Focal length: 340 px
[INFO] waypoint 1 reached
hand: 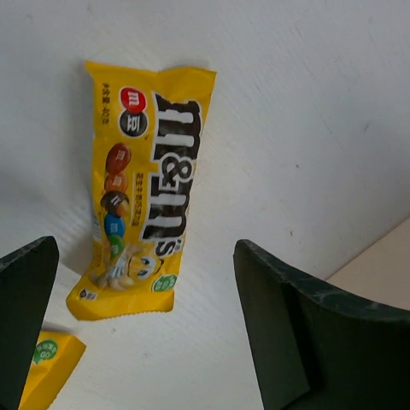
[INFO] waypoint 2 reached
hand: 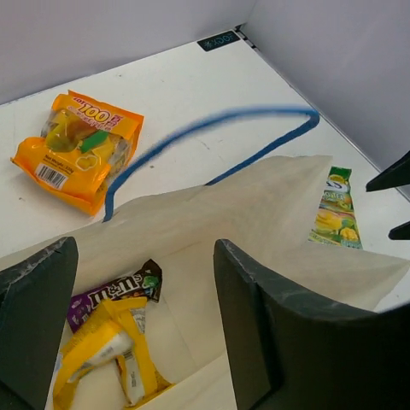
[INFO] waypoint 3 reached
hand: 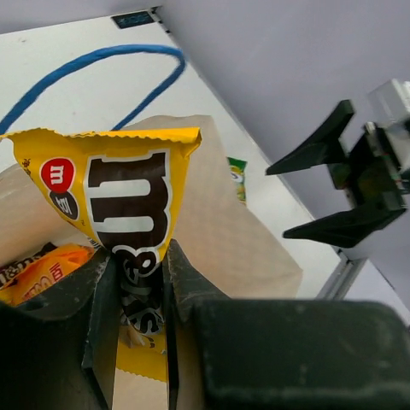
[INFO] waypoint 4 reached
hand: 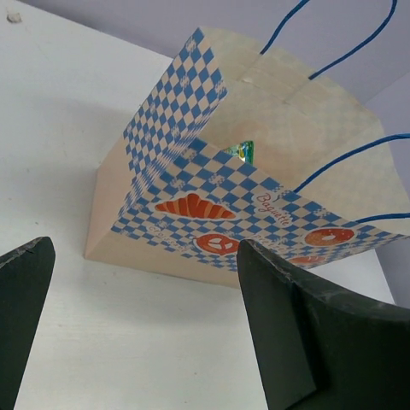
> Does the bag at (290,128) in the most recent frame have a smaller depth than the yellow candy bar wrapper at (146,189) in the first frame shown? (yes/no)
No
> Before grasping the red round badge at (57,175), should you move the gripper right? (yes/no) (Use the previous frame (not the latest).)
No
